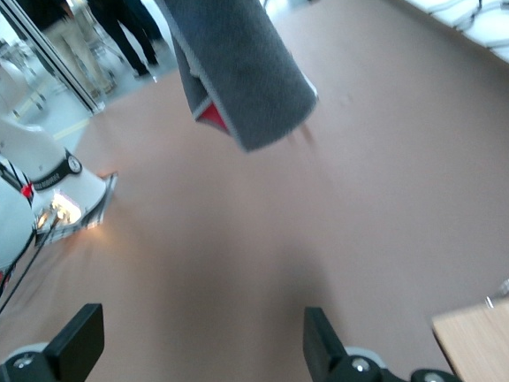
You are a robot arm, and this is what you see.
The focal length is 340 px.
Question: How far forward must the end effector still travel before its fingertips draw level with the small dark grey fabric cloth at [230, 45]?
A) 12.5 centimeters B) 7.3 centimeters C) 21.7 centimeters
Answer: A

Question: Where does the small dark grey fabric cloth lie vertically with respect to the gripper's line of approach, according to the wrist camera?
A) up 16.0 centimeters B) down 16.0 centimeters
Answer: A

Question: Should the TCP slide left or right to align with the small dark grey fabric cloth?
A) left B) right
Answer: B

